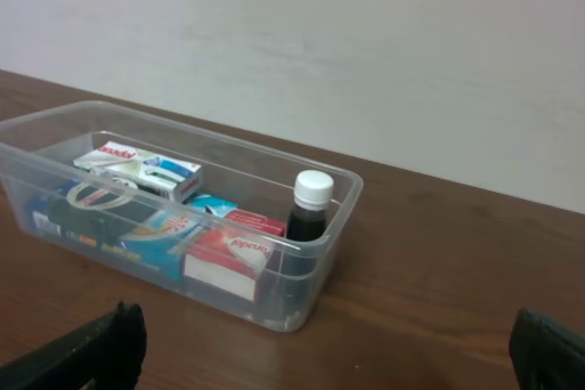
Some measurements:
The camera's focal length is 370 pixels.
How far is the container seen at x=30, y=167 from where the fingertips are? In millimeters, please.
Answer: 323 millimeters
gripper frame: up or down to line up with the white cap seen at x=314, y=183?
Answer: down
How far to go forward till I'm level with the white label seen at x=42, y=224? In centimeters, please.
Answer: 22.2 centimeters
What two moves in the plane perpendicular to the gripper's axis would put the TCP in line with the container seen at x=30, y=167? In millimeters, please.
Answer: left 244 millimeters; down 28 millimeters
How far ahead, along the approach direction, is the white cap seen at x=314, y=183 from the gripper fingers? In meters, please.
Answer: 0.190 meters
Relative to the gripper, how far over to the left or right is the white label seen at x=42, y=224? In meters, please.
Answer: left 0.262 meters
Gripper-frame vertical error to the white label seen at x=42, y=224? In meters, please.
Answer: down 0.088 meters
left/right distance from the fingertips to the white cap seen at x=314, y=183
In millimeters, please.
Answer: left 11 millimeters
